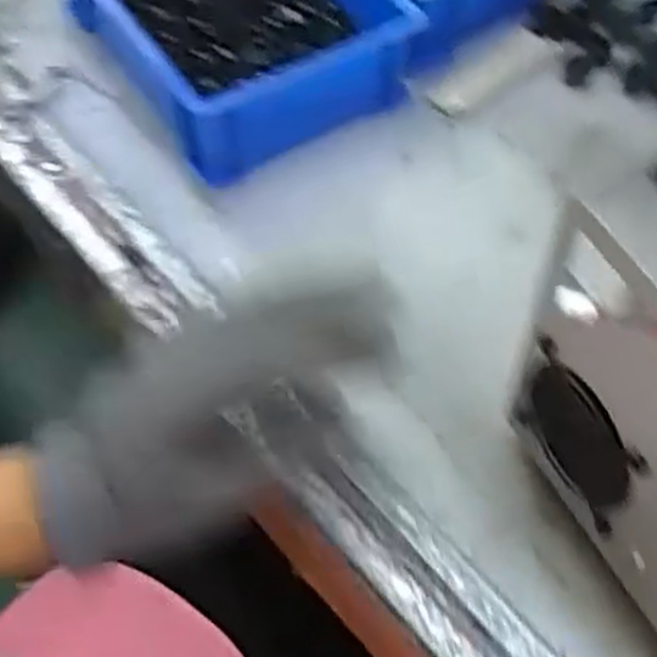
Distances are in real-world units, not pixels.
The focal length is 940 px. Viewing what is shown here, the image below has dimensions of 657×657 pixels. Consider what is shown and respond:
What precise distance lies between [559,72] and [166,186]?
0.260 m

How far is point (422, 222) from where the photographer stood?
0.538 m

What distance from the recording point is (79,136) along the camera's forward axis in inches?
22.62

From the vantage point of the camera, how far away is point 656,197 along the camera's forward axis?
549 mm

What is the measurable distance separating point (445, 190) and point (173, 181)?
154 mm

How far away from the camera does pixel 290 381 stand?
368 millimetres

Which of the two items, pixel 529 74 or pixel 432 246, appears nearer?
pixel 432 246

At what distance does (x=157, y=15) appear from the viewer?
576mm

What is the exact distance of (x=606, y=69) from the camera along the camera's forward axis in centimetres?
59.7

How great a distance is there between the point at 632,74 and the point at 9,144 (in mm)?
373

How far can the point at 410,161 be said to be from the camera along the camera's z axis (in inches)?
21.75

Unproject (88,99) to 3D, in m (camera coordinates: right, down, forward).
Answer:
(-0.136, -0.133, 0.581)

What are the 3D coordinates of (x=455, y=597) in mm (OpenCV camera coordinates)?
(58, 122, 418)

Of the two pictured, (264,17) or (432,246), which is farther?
(264,17)

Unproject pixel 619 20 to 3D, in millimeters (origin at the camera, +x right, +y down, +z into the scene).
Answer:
(204, -216, 643)

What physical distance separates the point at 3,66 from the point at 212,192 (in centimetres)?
16.1

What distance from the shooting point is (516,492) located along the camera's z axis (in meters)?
0.444

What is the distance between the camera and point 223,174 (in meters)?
0.538

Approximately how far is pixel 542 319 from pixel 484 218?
17.3 cm

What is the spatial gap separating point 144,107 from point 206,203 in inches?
2.88
